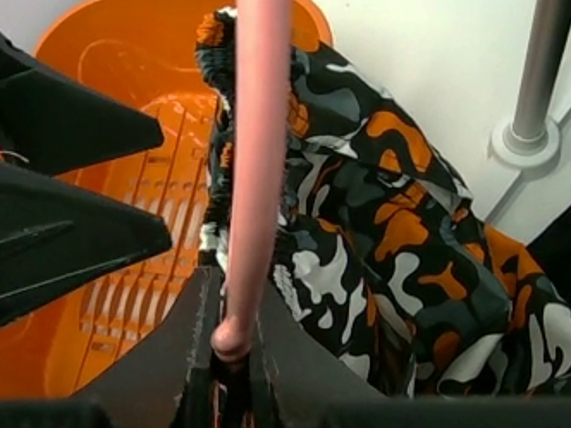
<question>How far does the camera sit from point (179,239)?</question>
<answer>About 0.634 m from the camera.</answer>
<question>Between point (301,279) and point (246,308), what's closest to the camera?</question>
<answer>The closer one is point (246,308).</answer>
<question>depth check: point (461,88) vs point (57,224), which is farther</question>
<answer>That would be point (461,88).</answer>
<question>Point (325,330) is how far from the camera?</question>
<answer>0.239 m, roughly.</answer>
